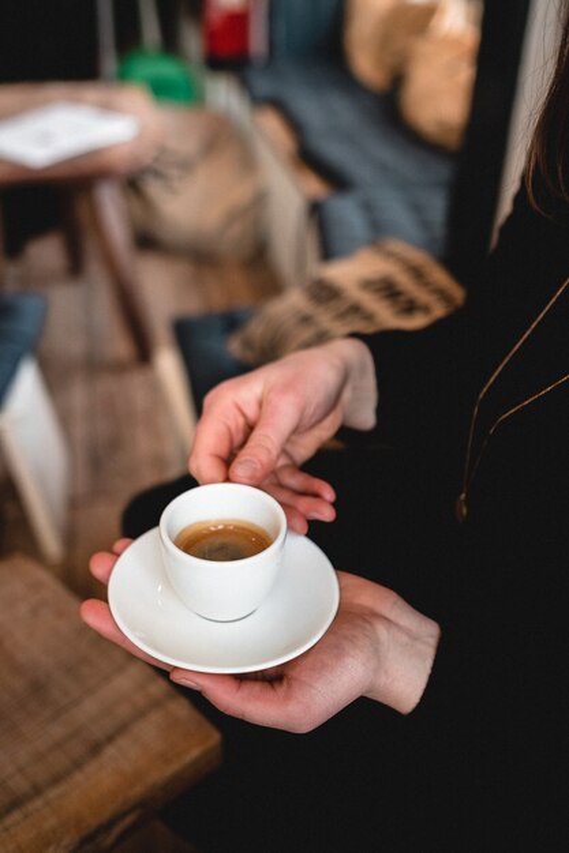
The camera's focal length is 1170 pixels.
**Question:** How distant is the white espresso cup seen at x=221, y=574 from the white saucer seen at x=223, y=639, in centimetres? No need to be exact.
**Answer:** 4 cm.

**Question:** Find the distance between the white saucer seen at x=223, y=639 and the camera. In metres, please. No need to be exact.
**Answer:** 0.60 m.

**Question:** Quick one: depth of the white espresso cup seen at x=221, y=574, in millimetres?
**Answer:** 576 mm.

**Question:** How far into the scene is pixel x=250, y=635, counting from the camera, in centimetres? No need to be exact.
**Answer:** 60 cm.

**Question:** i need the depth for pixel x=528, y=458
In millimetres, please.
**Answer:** 661 mm.

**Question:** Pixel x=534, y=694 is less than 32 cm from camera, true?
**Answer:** No.

